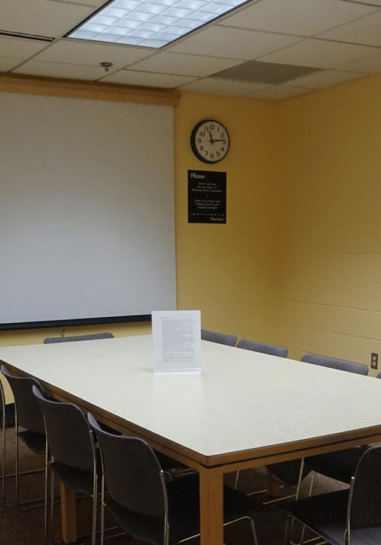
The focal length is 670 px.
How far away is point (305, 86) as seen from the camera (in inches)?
231

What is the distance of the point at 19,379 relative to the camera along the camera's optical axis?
330cm

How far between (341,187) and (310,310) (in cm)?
116

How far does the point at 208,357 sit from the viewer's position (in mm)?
3876

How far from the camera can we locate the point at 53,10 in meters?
3.89

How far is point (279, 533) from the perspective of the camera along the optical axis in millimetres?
3295

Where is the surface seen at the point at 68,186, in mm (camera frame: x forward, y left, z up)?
(5700, 995, 689)

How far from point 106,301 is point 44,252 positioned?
26.4 inches

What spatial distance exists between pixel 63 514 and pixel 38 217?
2939 mm

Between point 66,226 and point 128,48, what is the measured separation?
1609 millimetres

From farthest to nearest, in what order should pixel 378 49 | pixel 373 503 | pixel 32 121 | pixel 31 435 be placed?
pixel 32 121 > pixel 378 49 > pixel 31 435 > pixel 373 503

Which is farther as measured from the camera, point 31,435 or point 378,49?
point 378,49

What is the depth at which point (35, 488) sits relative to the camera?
401 centimetres

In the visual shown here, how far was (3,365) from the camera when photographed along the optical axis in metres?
3.90

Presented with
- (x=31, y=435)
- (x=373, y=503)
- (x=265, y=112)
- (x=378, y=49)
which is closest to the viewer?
(x=373, y=503)

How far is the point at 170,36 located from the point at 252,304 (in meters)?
2.85

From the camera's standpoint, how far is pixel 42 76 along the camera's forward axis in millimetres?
5553

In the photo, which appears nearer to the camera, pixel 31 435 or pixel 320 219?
pixel 31 435

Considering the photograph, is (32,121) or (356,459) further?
(32,121)

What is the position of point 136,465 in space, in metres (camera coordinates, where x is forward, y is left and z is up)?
(2.22, 0.18, -0.66)

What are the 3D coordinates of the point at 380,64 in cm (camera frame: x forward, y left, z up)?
(508, -140, 151)

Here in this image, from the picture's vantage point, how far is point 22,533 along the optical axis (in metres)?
3.35

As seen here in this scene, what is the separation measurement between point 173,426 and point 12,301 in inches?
135
